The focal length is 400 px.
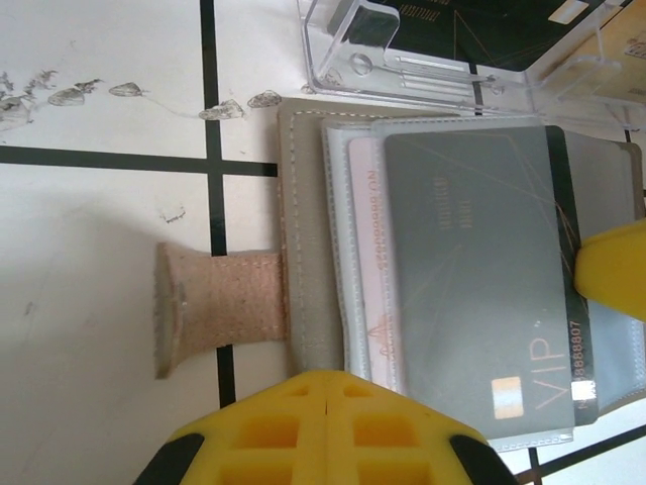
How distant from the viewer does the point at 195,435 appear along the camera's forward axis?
0.212 ft

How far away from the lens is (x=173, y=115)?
10.1 centimetres

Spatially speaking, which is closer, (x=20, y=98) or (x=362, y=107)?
(x=20, y=98)

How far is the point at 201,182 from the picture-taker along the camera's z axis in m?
0.102

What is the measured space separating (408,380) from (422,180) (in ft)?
0.176

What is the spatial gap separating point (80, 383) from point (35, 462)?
0.62 inches

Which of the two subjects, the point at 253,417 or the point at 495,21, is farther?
the point at 495,21

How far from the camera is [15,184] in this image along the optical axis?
85 mm

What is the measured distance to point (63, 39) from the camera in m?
0.094

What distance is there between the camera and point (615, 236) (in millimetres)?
103

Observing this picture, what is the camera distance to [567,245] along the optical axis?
11.4 centimetres

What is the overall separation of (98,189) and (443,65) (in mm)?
122

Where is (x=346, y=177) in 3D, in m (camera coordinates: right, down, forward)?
(0.007, -0.018, 0.106)

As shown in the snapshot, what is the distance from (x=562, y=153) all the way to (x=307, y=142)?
75 millimetres

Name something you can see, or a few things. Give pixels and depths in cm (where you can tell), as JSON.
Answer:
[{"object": "white tiled table", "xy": [91, 222], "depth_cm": 8.9}, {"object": "card holder", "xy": [308, 232], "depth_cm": 11.0}, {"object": "clear tray", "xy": [424, 72]}, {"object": "grey credit card", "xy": [469, 293], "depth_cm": 10.8}]

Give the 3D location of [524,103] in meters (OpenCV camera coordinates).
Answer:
(0.083, -0.057, 0.161)

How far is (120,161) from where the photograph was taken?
94 millimetres

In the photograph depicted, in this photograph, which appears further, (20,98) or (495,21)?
(495,21)
